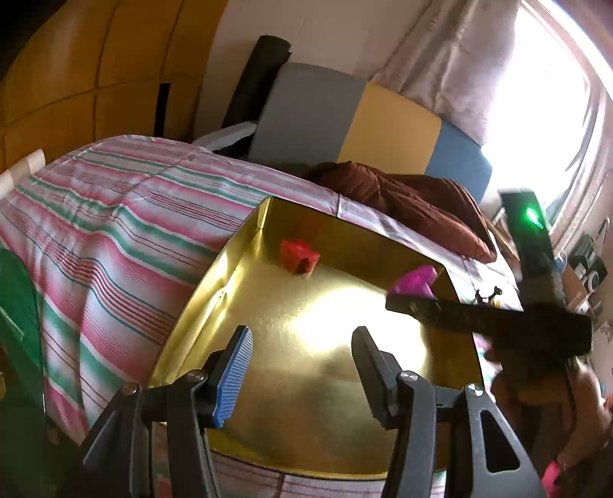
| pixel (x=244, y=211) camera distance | 34.3 centimetres |
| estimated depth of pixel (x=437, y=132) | 78.3 centimetres |
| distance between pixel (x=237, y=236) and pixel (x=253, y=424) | 16.9 centimetres |
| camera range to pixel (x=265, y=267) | 26.9 centimetres |
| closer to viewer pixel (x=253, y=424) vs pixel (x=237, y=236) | Pixel (x=253, y=424) |
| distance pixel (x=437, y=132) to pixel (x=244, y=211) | 95.8 centimetres |
